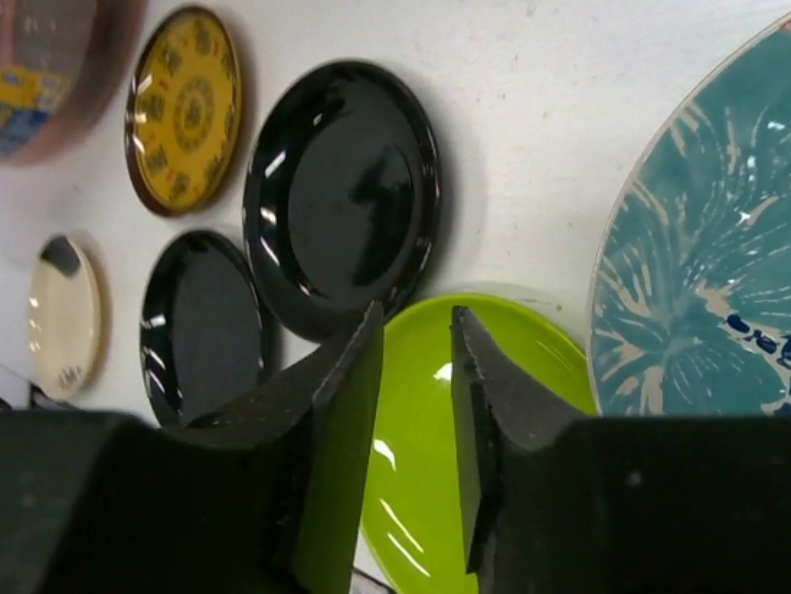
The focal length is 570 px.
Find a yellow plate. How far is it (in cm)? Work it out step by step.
Pixel: (185, 95)
Edge pixels: (183, 6), (183, 212)
Size in pixels = 212 − 6 = 206 px
True size ≈ 14.8 cm
Depth = focal length × true size ÷ size in pixels = 570 × 14.8 ÷ 206 = 41.0 cm
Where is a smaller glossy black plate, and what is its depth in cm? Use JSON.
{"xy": [206, 326], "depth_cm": 38.5}
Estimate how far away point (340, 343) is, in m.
0.113
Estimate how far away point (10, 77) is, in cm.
42.9
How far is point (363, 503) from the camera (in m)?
0.280
